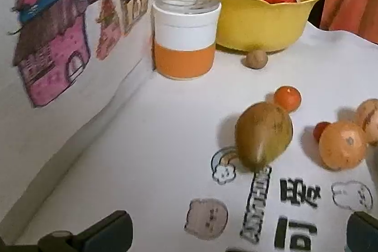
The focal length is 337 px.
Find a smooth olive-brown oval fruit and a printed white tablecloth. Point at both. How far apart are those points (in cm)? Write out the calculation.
Smooth olive-brown oval fruit: pixel (263, 133), depth ≈ 28.3 cm
Printed white tablecloth: pixel (155, 135), depth ≈ 33.0 cm
Difference across the image ≈ 10.5 cm
Depth difference = 33.0 − 28.3 = 4.7 cm
Distance = √(difference across the image² + depth difference²) = √(10.5² + 4.7²) = 11.5 cm
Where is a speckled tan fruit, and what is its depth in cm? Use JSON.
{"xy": [374, 120], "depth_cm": 33.6}
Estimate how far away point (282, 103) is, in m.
0.376
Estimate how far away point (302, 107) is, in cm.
39.9
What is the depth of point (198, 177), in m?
0.292
